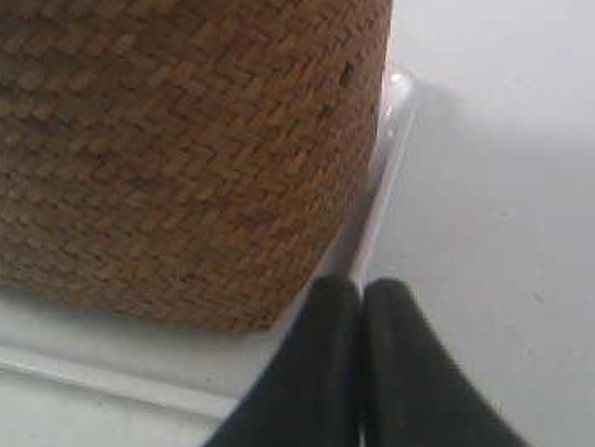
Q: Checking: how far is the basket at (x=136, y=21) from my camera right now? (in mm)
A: 234 mm
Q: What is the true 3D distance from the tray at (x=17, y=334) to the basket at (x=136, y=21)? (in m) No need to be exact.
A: 0.16 m
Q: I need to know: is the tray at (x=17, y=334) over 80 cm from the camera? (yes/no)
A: no
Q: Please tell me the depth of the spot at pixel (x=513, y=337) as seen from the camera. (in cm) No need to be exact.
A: 34 cm
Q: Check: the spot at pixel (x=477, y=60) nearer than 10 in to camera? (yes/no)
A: no
